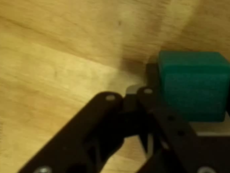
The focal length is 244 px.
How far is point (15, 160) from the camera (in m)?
0.216
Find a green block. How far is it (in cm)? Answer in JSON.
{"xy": [198, 95], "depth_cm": 14.2}
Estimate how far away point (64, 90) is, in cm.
19.2
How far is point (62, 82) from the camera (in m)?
0.190
